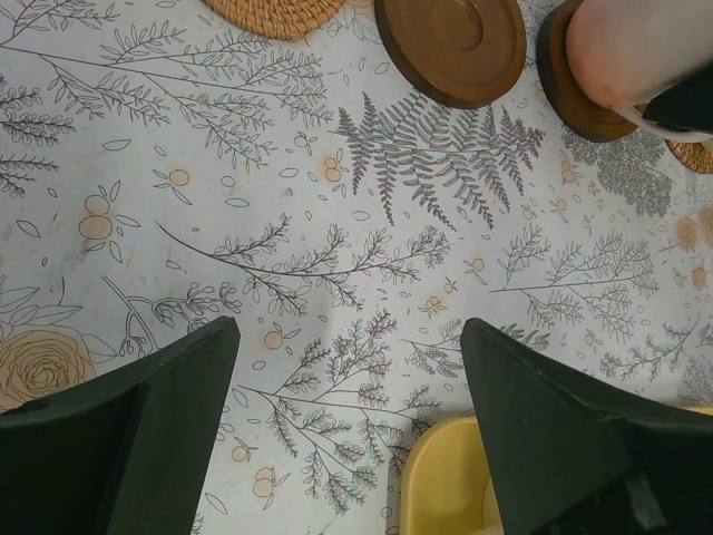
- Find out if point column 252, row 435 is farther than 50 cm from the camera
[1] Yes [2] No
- 2
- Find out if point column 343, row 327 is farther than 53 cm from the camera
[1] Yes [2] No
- 2
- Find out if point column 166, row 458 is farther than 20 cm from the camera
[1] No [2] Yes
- 1
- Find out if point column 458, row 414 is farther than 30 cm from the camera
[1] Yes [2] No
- 2
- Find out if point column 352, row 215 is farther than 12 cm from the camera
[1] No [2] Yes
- 2
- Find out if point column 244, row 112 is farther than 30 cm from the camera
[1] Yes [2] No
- 2
